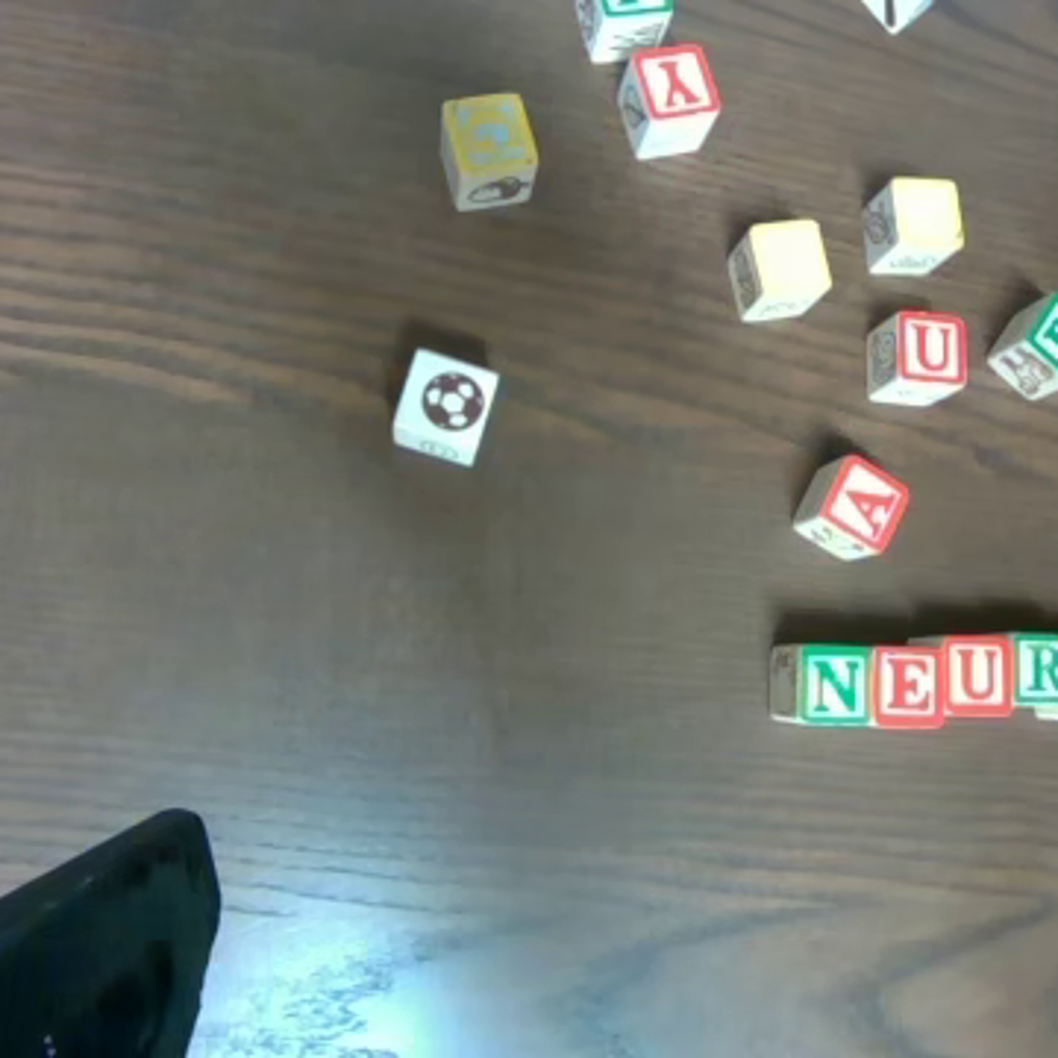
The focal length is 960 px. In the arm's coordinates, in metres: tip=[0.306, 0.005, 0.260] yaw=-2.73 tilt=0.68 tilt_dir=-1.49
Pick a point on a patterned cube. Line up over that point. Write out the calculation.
Patterned cube: at (915, 216)
Going straight down, the gripper lands at: (465, 747)
Error right in the image: about 0.171 m
Error up in the image: about 0.217 m
Image right, in the arm's axes = (cos(yaw), sin(yaw)) = (cos(-2.73), sin(-2.73)) = (-0.916, -0.400)
Image up, in the arm's axes = (-sin(yaw), cos(yaw)) = (0.400, -0.916)
Move = error right * image right + error up * image up = 0.171 * (-0.916, -0.400) + 0.217 * (0.400, -0.916) = (-0.070, -0.267) m
Goal = tip + move = (0.306, 0.005) + (-0.070, -0.267) = (0.236, -0.262) m
Length of the move = sqrt((-0.070)^2 + (-0.267)^2) = 0.276 m
Lined up before moving (within 0.02 m)? 0.276 >= 0.02, so no
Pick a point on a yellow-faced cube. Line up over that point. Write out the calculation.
Yellow-faced cube: at (489, 148)
Going straight down, the gripper lands at: (465, 747)
Error right in the image: about -0.003 m
Error up in the image: about 0.220 m
Image right, in the arm's axes = (cos(yaw), sin(yaw)) = (cos(-2.73), sin(-2.73)) = (-0.916, -0.400)
Image up, in the arm's axes = (-sin(yaw), cos(yaw)) = (0.400, -0.916)
Move = error right * image right + error up * image up = -0.003 * (-0.916, -0.400) + 0.220 * (0.400, -0.916) = (0.091, -0.200) m
Goal = tip + move = (0.306, 0.005) + (0.091, -0.200) = (0.397, -0.195) m
Length of the move = sqrt(0.091^2 + (-0.200)^2) = 0.220 m
Lined up before moving (within 0.02 m)? 0.220 >= 0.02, so no
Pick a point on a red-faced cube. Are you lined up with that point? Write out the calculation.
Red-faced cube: at (921, 339)
Going straight down, the gripper lands at: (465, 747)
Error right in the image: about 0.173 m
Error up in the image: about 0.164 m
Image right, in the arm's axes = (cos(yaw), sin(yaw)) = (cos(-2.73), sin(-2.73)) = (-0.916, -0.400)
Image up, in the arm's axes = (-sin(yaw), cos(yaw)) = (0.400, -0.916)
Move = error right * image right + error up * image up = 0.173 * (-0.916, -0.400) + 0.164 * (0.400, -0.916) = (-0.093, -0.219) m
Goal = tip + move = (0.306, 0.005) + (-0.093, -0.219) = (0.213, -0.214) m
Length of the move = sqrt((-0.093)^2 + (-0.219)^2) = 0.238 m
Lined up (within 0.02 m)? 0.238 >= 0.02, so no
